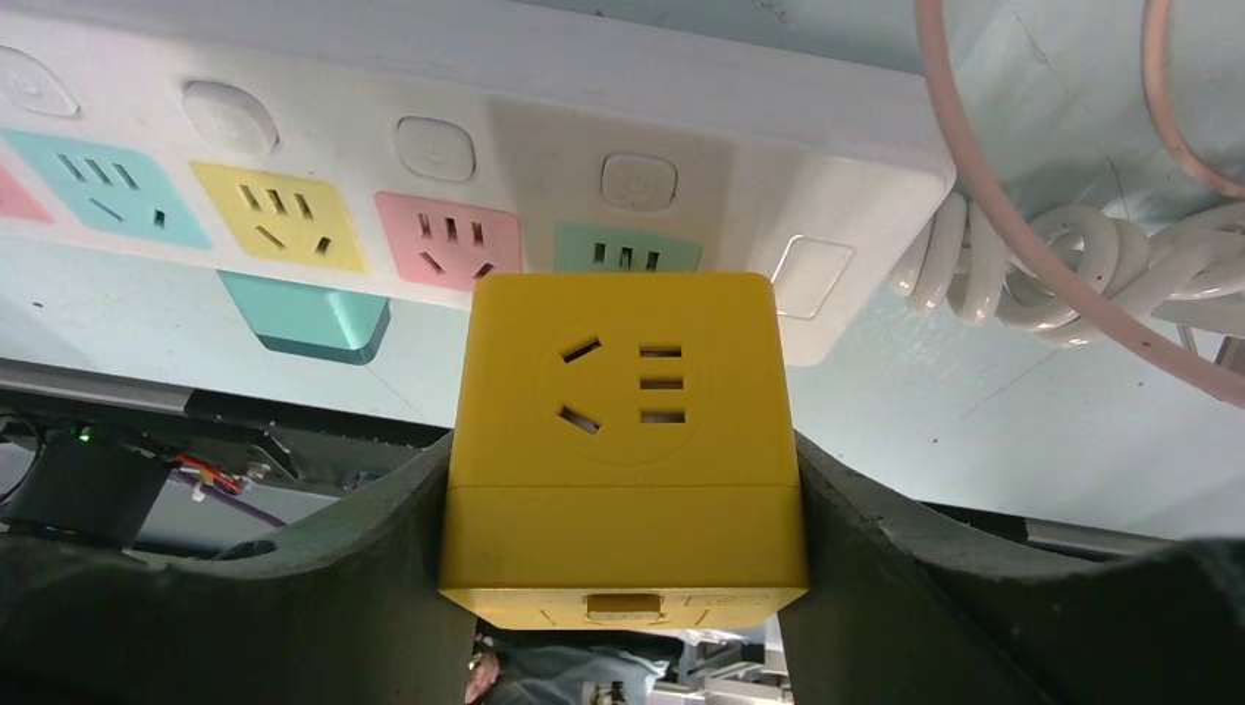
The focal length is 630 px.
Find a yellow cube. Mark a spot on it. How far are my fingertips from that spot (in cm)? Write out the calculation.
Where the fingertips would meet: pixel (625, 428), depth ≈ 14.9 cm
Yellow cube: pixel (624, 525), depth ≈ 9.8 cm
Forward = object depth - fingertip depth = 9.8 - 14.9 = -5.1 cm
Right of the fingertips ≈ 0.0 cm
Down from the fingertips ≈ 0.9 cm
Total distance = √(forward² + right² + down²) = √((-5.1)² + 0.0² + 0.9²) = 5.2 cm
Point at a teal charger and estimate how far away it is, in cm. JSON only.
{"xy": [313, 322], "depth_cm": 20.2}
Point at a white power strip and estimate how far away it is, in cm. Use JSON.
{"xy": [620, 131], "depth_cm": 11.9}
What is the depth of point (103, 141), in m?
0.14
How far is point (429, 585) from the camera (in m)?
0.09
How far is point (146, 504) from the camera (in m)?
0.38
